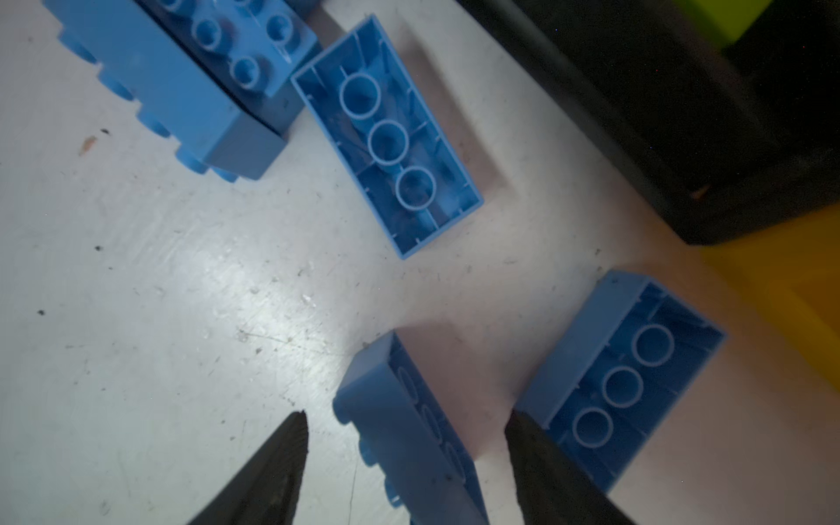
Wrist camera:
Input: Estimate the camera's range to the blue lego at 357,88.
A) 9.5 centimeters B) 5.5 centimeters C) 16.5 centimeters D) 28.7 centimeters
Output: A
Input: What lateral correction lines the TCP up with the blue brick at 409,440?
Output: Right: 0.3 centimeters.
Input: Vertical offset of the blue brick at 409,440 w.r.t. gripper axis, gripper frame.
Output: Down: 0.4 centimeters.
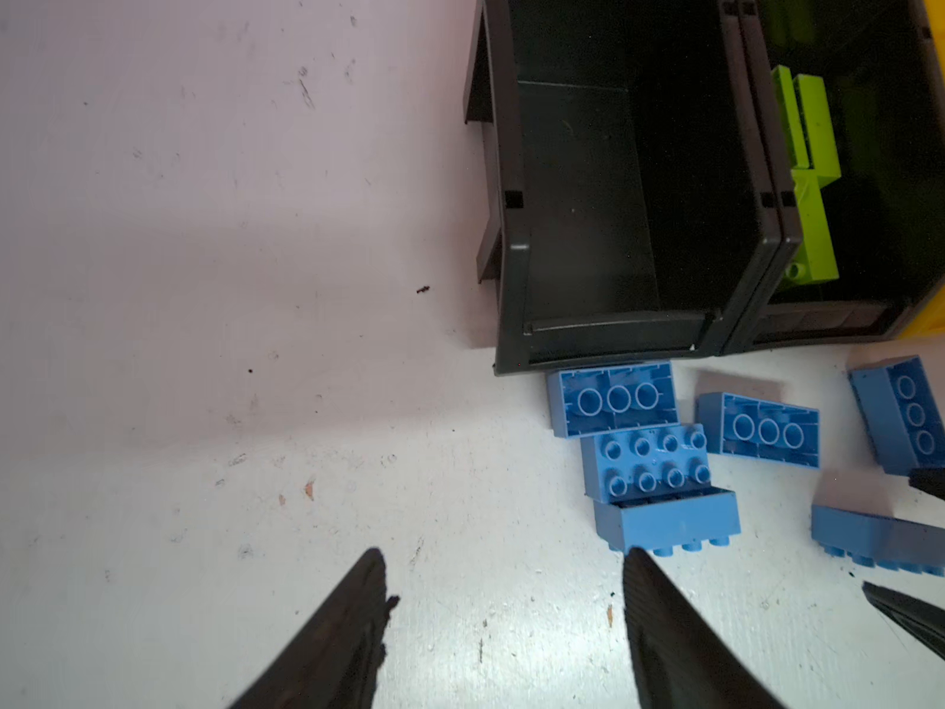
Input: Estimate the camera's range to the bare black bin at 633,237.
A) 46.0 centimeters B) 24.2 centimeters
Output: B
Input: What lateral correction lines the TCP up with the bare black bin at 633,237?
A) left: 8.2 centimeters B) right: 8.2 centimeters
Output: B
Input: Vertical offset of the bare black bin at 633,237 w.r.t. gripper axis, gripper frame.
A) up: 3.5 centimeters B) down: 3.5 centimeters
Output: A
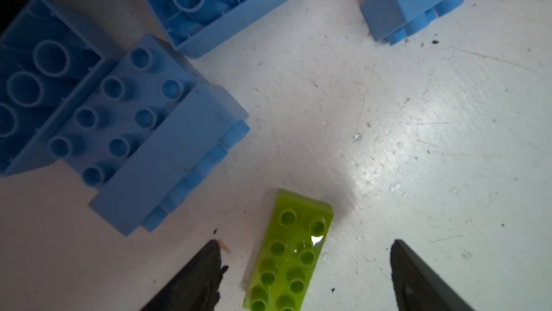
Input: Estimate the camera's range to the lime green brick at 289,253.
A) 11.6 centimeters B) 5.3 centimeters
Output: A
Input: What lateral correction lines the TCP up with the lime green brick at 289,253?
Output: Left: 0.7 centimeters.
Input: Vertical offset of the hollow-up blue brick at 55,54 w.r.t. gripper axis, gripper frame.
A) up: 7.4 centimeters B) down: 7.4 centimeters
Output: A
